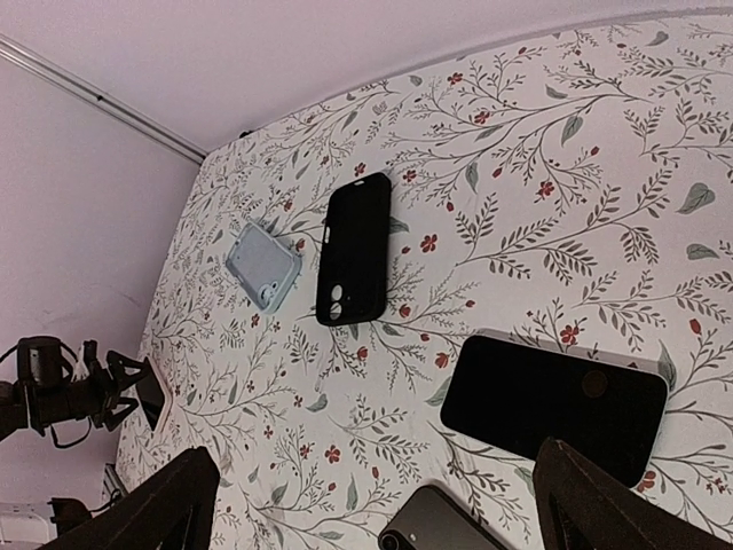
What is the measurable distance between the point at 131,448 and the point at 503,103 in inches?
31.12

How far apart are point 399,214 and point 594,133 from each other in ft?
0.621

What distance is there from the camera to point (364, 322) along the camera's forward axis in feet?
1.114

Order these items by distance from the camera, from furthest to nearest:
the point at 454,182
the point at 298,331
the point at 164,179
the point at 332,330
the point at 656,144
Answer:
the point at 164,179
the point at 298,331
the point at 332,330
the point at 454,182
the point at 656,144

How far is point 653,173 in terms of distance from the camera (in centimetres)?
22.0

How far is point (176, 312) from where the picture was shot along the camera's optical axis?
60.4 cm

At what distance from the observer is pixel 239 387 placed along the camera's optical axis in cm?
42.6

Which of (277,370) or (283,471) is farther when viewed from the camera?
(277,370)

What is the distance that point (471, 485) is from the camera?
0.766ft

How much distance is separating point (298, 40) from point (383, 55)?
11.5 cm

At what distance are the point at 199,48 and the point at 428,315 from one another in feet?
1.680

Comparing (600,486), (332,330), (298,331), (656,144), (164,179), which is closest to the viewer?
(600,486)

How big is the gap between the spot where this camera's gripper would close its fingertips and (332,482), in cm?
24.7

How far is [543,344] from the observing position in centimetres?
23.9

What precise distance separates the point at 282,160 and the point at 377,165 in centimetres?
19.8

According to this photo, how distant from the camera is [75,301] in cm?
62.9

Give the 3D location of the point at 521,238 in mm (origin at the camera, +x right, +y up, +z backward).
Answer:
(114, 25, -274)

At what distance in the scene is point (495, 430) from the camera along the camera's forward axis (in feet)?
0.757

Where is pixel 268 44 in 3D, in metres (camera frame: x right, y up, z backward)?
(-0.137, 0.314, -0.462)

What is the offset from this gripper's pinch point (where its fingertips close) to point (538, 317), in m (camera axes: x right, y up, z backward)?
(0.114, 0.022, -0.154)

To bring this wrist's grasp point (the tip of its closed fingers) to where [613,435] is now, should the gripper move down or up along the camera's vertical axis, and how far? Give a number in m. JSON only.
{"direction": "down", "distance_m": 0.042}

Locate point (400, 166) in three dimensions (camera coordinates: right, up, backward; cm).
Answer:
(3.2, 10.7, -38.2)

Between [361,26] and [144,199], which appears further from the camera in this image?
[144,199]

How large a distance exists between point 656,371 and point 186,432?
0.540 meters

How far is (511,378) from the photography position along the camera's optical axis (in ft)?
0.778

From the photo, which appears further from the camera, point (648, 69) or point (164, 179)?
point (164, 179)

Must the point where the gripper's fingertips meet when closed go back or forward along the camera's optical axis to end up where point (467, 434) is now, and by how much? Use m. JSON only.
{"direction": "forward", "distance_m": 0.148}
